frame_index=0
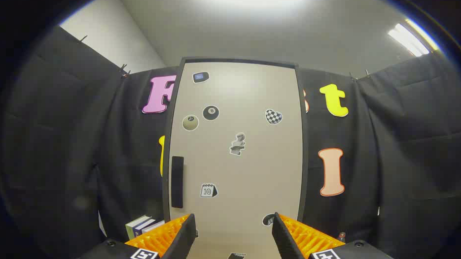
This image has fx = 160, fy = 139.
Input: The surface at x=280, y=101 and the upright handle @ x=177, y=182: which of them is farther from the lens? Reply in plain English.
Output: That's the surface at x=280, y=101.
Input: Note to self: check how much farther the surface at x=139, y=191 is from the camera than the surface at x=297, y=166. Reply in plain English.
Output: Estimated 0.398 m.
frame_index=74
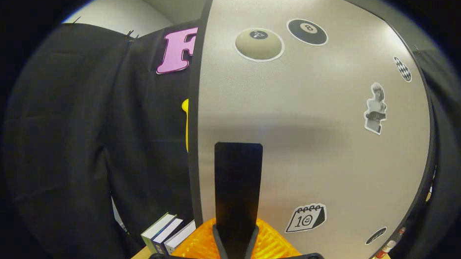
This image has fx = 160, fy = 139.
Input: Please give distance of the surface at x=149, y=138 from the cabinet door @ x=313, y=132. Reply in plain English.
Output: It comes to 0.729 m.
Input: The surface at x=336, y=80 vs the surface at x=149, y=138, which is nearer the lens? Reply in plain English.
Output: The surface at x=336, y=80 is closer to the camera.
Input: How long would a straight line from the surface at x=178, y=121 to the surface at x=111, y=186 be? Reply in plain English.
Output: Just about 0.621 m.
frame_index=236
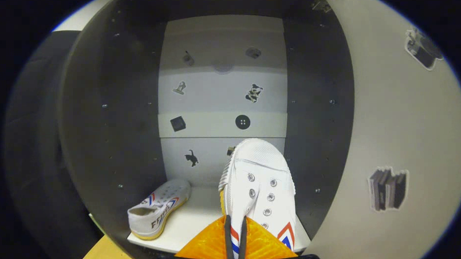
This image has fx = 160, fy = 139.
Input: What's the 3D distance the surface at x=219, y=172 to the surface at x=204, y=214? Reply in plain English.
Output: The distance is about 0.224 m.
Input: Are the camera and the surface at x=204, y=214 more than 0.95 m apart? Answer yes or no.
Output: No.
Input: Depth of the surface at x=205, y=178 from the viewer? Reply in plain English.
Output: Looks like 0.608 m.
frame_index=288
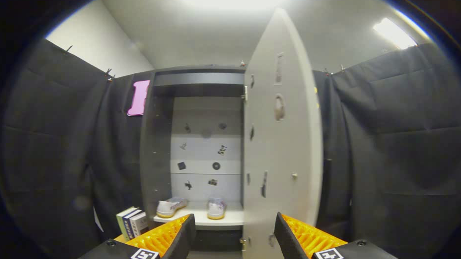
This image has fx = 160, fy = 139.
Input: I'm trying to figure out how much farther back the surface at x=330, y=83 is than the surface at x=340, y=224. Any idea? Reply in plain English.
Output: My estimate is 0.250 m.
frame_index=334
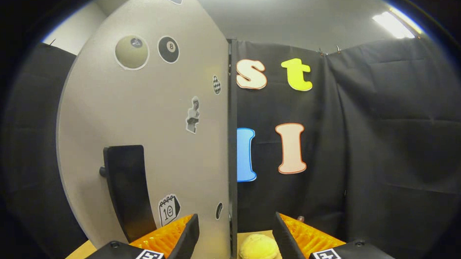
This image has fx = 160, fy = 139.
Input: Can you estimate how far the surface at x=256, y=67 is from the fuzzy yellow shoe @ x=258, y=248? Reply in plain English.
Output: I'd say 1.033 m.
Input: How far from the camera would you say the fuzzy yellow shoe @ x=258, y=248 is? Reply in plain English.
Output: Estimated at 0.462 m.
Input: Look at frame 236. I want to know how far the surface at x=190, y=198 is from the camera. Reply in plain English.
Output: 0.494 m from the camera.
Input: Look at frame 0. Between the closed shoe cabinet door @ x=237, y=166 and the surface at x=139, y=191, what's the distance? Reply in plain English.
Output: About 0.776 m apart.
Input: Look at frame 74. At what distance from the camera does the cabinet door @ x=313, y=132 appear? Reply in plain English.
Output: I'd estimate 0.143 m.
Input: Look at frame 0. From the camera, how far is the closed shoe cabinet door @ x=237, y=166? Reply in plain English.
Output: I'd say 0.396 m.
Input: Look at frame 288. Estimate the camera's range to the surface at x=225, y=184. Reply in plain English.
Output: Looks like 0.856 m.
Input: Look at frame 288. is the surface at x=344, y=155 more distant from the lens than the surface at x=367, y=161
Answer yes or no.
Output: Yes.
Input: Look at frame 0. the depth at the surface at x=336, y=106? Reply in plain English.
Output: It's about 0.916 m away.
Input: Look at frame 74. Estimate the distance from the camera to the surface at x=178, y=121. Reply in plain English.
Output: That's 0.699 m.
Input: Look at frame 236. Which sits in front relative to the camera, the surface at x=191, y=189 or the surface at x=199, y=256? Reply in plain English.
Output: Looks like the surface at x=199, y=256.
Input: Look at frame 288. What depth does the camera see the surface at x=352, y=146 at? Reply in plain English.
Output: Roughly 0.734 m.
